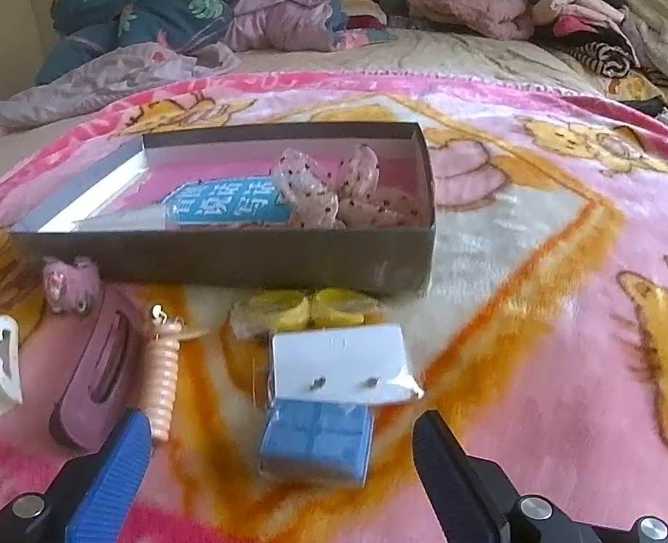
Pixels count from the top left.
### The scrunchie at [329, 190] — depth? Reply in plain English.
Close to 12.6 in.

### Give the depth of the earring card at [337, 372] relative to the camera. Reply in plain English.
It's about 8.2 in away.

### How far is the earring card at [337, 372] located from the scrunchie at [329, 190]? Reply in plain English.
I get 6.0 in.

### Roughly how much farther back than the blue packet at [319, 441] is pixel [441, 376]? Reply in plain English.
Pixel [441, 376] is 1.9 in farther back.

